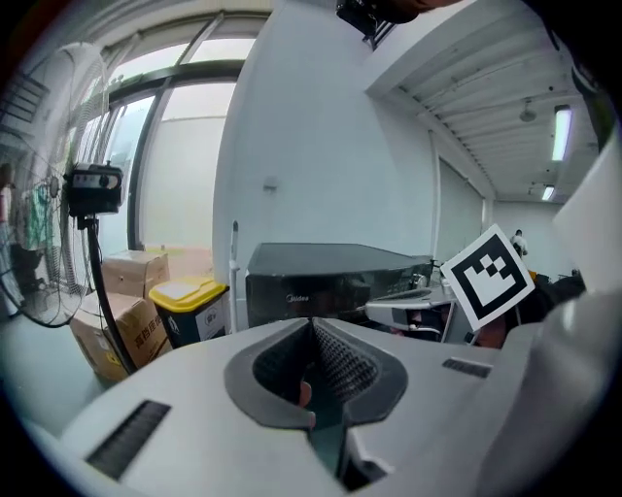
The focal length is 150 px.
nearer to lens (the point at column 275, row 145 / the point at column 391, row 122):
the point at column 275, row 145
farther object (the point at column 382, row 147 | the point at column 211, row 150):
the point at column 382, row 147
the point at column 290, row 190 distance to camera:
104.1 centimeters
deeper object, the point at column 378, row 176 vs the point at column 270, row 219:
the point at column 378, row 176
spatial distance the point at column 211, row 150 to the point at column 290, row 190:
87.3 centimeters
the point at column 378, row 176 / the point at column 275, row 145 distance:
95.6 centimeters
